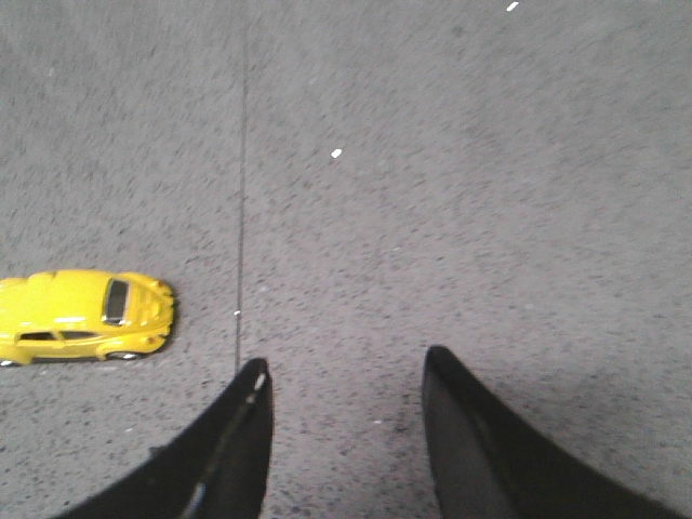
(1) Depth to pixel column 631, row 269, please. Report lengths in cm.
Solution: About 30.6 centimetres.
(2) Depth to pixel column 384, row 344, please. Report lengths in cm.
Solution: About 29.2 centimetres.
(3) Depth to pixel column 176, row 314, please. Report lengths in cm.
Solution: About 30.7 centimetres.
(4) Depth to pixel column 211, row 40, please. Report lengths in cm.
Solution: About 42.6 centimetres.
(5) Depth to pixel column 517, row 391, please. Report lengths in cm.
Solution: About 27.5 centimetres.
(6) Depth to pixel column 110, row 488, please. Report lengths in cm.
Solution: About 6.8 centimetres.
